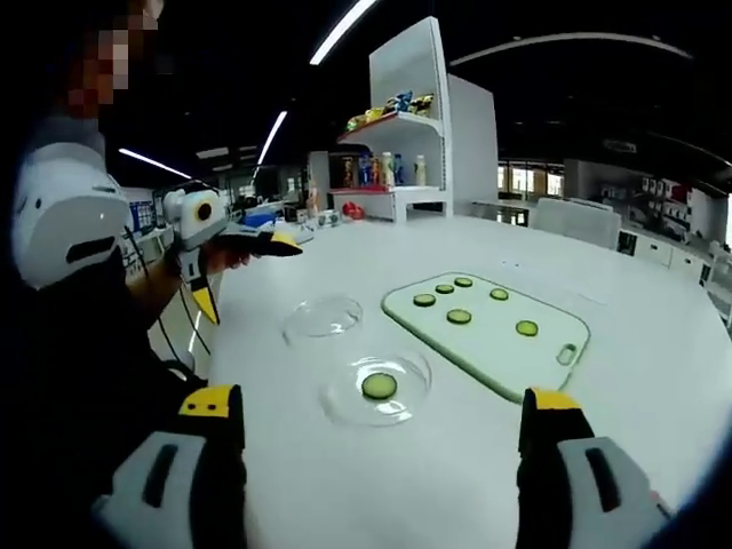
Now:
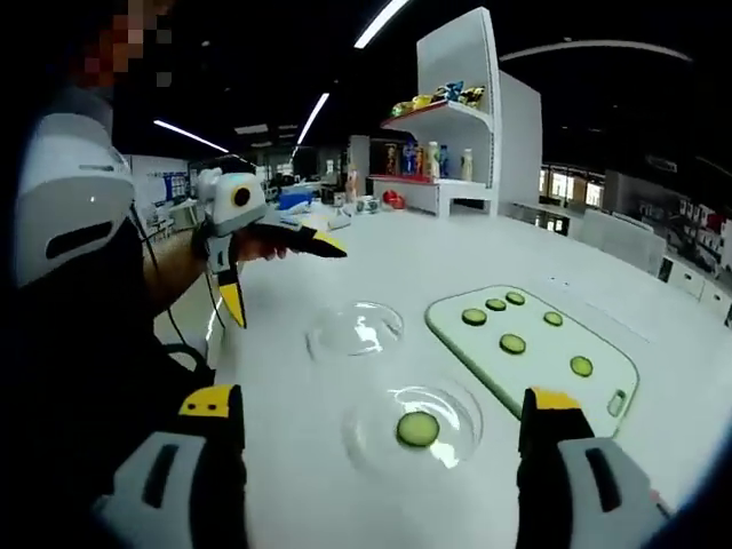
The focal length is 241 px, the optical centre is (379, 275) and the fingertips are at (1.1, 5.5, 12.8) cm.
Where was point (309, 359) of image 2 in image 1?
[284, 345]
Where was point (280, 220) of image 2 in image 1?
[241, 229]
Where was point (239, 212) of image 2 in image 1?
[203, 226]
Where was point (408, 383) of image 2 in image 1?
[368, 354]
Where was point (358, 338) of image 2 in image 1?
[323, 325]
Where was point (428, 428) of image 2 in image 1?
[387, 384]
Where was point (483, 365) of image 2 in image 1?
[432, 334]
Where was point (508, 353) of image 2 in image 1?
[455, 324]
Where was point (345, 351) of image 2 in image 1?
[313, 334]
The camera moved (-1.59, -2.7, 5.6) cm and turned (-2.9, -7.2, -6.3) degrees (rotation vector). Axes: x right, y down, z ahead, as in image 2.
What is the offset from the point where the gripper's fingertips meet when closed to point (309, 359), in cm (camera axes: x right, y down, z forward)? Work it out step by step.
Match in image 1: (284, 345)
Lens distortion: small
Without the rotation = (284, 345) rotated by (2.9, 7.2, 6.3) degrees = (312, 321)
Disparity in y = 321 - 359 = -38 px
Pixels from centre = 321 - 275 = 46 px
Depth = (focal length * move down - pixels from centre * move ahead) / disparity = (241 * (-2.7) - 46 * 5.6) / (-38) = (-650.7 - 257.6) / (-38) = -908.3 / (-38) = 23.9 cm
Right of the camera ≈ -7.5 cm
Down from the camera ≈ 9.0 cm
From the fingertips = (right, down, depth) - fingertips = (-7.5, 9.0, 23.9) - (1.1, 5.5, 12.8) = (-8.6, 3.5, 11.1) cm
Would closing now pinch that exact spot? no
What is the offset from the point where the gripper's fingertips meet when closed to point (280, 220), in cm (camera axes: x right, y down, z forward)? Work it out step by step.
Match in image 1: (241, 229)
Lens distortion: too large to triangulate
Estimated depth ≈ 30.2 cm
Right of the camera ≈ -13.4 cm
Down from the camera ≈ -7.5 cm
From the fingertips = (right, down, depth) - fingertips = (-13.4, -7.5, 30.2) - (1.1, 5.5, 12.8) = (-14.5, -13.0, 17.4) cm
Would closing now pinch that exact spot? no
